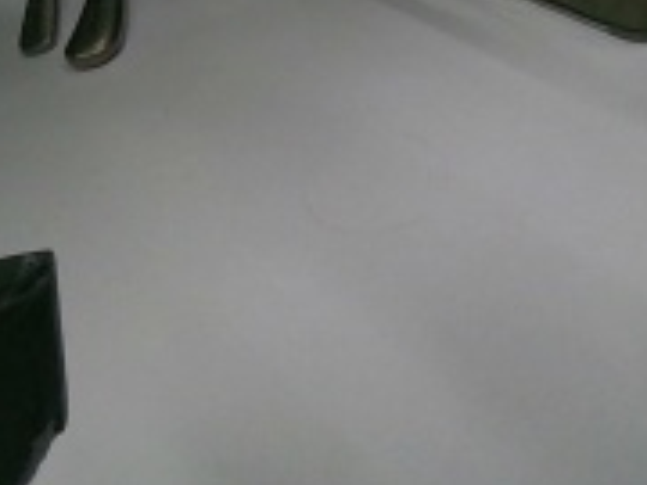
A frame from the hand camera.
[INFO] camera range to point (551, 436): 15 centimeters.
[INFO] spatial distance point (505, 77) to point (231, 113): 8 centimeters.
[INFO] camera distance point (505, 77) minus point (580, 454): 8 centimeters.
[INFO] distance from camera to point (231, 113): 24 centimeters.
[INFO] depth to point (379, 465): 15 centimeters.
[INFO] point (8, 375) distance from viewpoint: 8 centimeters.
[INFO] depth of point (127, 314): 19 centimeters.
